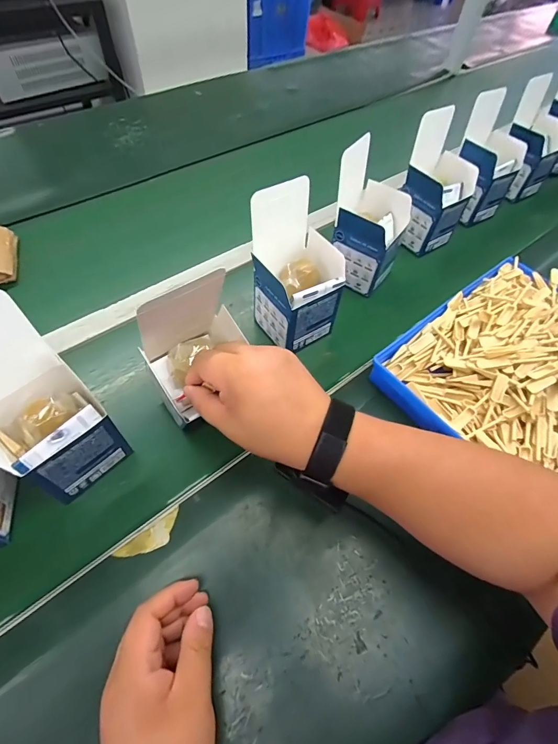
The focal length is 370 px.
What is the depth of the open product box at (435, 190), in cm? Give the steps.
Edge pixels: (454, 105), (418, 255)
True size: about 24.5 cm
Apparent size = sqrt((454 - 418)^2 + (255 - 105)^2) = 154 px
Depth = focal length * true size / apparent size = 370 * 24.5 / 154 = 58.9 cm
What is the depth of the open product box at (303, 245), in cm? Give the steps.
Edge pixels: (294, 178), (300, 350)
True size: about 21.3 cm
Apparent size = sqrt((300 - 294)^2 + (350 - 178)^2) = 172 px
Depth = focal length * true size / apparent size = 370 * 21.3 / 172 = 45.8 cm
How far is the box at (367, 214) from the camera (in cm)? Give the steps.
Edge pixels: (370, 133), (353, 291)
True size: about 22.6 cm
Apparent size = sqrt((370 - 353)^2 + (291 - 133)^2) = 159 px
Depth = focal length * true size / apparent size = 370 * 22.6 / 159 = 52.6 cm
